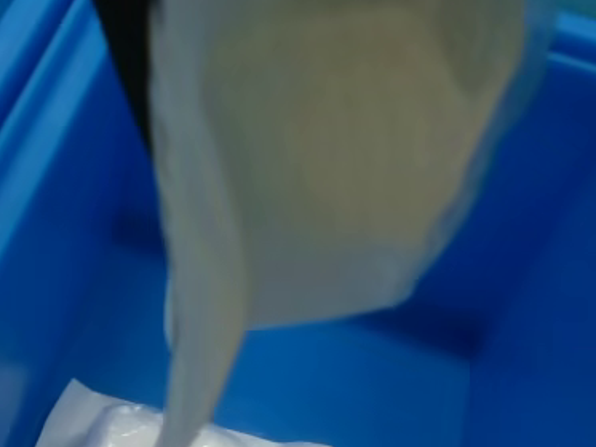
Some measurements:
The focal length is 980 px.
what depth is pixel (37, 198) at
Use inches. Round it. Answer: 8 inches
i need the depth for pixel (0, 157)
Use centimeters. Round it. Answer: 19 centimeters
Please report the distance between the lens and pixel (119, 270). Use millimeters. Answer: 325 millimeters
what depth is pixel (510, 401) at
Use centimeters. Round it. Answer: 28 centimeters
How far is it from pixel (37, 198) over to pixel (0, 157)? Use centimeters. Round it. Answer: 1 centimeter
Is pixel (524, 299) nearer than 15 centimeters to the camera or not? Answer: no
